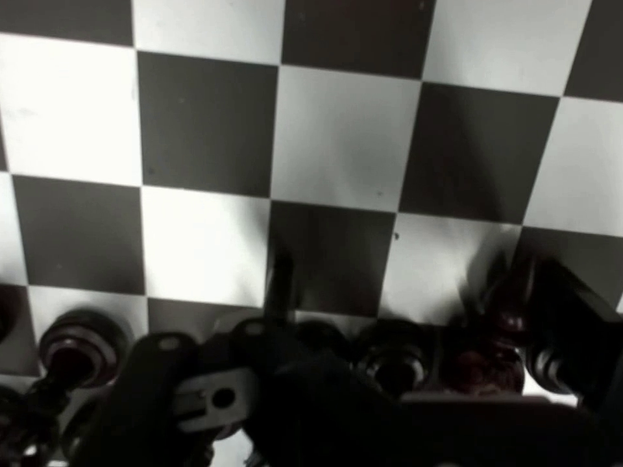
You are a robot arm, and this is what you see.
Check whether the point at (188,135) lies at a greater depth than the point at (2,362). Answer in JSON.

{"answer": false}

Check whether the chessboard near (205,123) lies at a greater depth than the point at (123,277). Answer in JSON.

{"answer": false}

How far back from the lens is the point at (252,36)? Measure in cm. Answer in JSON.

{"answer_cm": 12.9}

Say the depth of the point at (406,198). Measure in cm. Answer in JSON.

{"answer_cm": 14.5}

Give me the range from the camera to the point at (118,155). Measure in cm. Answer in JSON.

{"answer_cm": 14.4}

